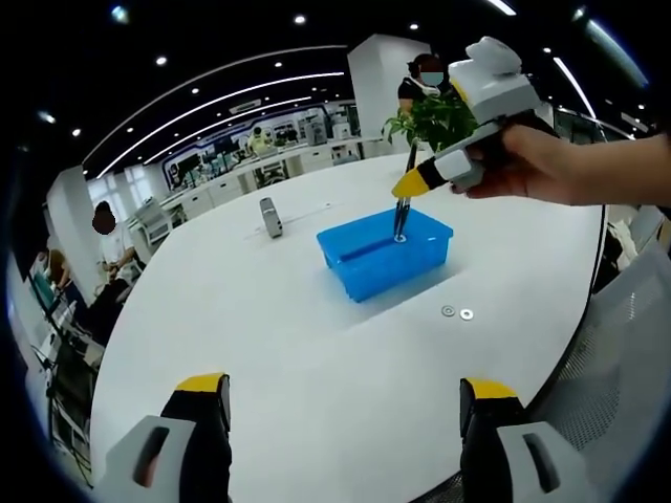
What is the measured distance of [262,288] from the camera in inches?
13.04

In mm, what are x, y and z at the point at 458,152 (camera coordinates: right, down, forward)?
(89, -96, 144)

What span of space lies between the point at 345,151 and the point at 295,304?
3841mm

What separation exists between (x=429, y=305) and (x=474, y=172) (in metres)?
0.159

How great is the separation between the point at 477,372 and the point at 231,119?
5528 mm

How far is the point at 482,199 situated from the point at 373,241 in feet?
1.169

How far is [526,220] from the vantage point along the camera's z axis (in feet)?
1.219

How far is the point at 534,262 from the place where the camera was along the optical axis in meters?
0.268

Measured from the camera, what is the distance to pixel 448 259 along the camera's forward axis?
1.026 feet

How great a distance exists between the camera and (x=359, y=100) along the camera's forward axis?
268.7 centimetres

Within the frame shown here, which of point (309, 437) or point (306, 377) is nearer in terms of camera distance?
point (309, 437)

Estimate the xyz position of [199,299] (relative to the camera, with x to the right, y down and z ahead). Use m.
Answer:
(-0.272, 0.051, 0.338)

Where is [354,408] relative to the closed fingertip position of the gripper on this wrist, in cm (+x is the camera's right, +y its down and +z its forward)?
(0.2, 6.3, 5.5)

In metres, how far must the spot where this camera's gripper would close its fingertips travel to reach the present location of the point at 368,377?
0.090

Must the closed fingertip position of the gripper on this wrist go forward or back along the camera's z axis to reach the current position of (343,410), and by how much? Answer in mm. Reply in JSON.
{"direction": "forward", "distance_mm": 55}

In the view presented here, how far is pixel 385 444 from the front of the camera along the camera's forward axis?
13.8cm

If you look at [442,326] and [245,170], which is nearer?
[442,326]

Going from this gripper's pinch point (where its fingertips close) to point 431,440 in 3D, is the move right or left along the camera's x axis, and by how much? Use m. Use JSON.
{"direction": "right", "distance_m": 0.065}

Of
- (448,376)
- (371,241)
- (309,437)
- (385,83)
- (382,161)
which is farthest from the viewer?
(385,83)

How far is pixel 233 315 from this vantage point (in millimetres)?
290

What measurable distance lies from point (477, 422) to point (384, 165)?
1005mm

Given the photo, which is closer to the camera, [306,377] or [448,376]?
[448,376]

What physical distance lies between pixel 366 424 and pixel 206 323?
27.4 centimetres

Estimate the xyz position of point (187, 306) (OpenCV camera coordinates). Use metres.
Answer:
(-0.298, 0.065, 0.327)

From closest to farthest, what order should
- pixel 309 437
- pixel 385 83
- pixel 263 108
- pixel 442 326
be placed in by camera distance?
pixel 309 437, pixel 442 326, pixel 385 83, pixel 263 108

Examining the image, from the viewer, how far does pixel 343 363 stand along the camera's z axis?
8.31 inches

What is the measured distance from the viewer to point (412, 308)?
0.252 m
